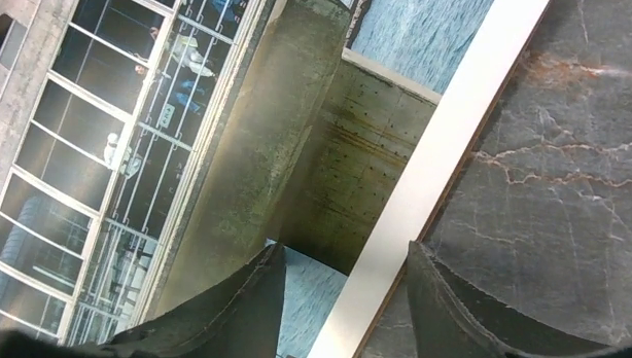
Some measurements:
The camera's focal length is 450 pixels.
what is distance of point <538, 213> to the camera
Roughly 13.5 cm from the viewpoint.
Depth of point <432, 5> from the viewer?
Estimated at 14.5 cm.
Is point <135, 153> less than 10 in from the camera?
Yes.
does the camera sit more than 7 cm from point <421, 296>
Yes.
